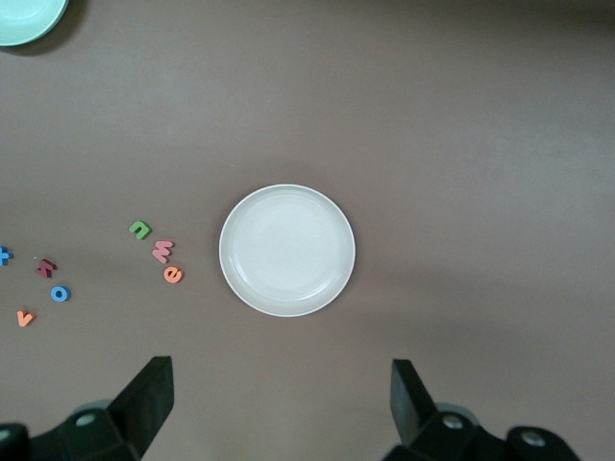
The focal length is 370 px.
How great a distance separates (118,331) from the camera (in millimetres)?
594

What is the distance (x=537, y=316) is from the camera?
584mm

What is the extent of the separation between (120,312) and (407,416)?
576 millimetres

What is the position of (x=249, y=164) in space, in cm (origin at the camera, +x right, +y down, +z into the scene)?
(-8.9, -9.9, 54.8)

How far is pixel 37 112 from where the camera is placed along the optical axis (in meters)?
0.54

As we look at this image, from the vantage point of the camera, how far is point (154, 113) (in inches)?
21.13

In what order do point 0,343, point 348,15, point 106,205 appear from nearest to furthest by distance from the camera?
point 348,15, point 106,205, point 0,343

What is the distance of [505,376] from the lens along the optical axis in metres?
0.60

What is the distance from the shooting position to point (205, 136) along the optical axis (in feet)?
1.78

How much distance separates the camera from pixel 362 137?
54.1 cm

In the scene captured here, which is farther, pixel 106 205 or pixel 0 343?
pixel 0 343

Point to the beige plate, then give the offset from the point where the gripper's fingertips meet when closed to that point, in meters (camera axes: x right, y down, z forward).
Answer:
(285,250), offset (-0.026, -0.032, 0.401)

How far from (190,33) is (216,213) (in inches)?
10.12

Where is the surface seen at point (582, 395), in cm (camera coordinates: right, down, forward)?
(44.8, 26.8, 60.4)

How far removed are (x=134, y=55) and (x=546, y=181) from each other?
0.63m

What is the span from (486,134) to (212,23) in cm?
42.2

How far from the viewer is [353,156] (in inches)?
21.45

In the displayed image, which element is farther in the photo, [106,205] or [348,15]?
[106,205]
